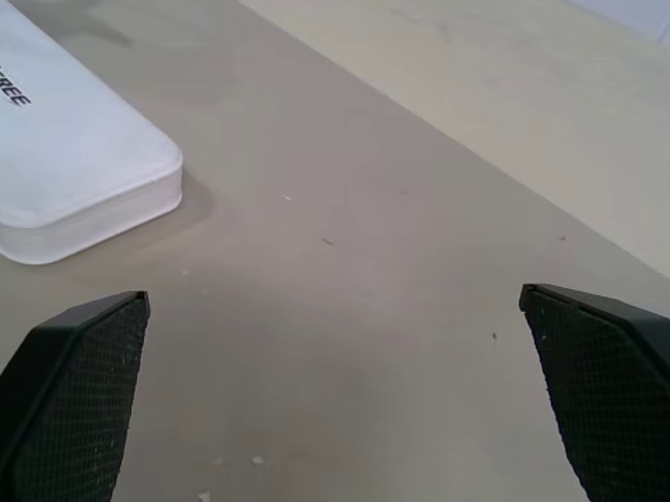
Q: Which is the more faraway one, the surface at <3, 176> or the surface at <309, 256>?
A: The surface at <309, 256>.
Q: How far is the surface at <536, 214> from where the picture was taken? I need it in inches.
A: About 12.7 inches.
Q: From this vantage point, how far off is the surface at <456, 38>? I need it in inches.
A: About 20.4 inches.
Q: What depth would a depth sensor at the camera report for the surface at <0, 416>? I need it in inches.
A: About 2.3 inches.
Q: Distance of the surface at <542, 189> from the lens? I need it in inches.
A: About 13.5 inches.
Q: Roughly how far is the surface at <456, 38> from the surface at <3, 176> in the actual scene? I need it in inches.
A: About 16.9 inches.
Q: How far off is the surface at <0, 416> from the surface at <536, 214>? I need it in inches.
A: About 12.1 inches.
